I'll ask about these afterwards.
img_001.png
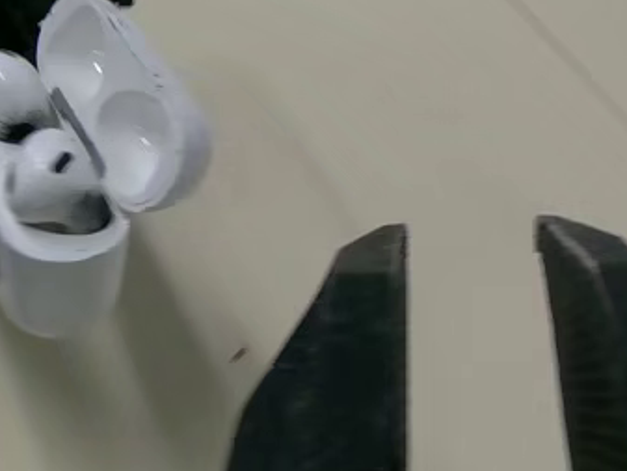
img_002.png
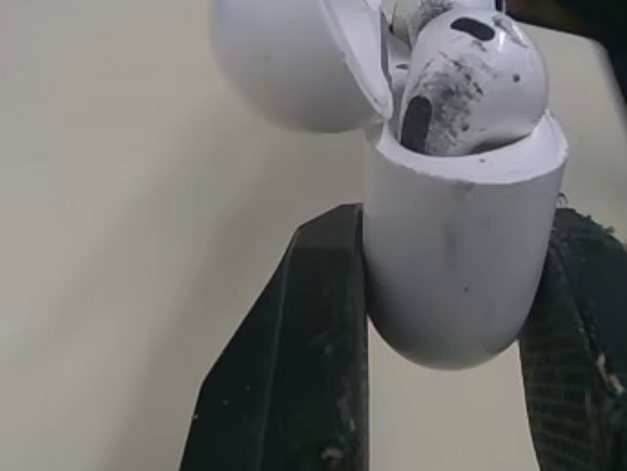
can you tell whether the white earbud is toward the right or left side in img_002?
right
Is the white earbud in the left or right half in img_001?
left
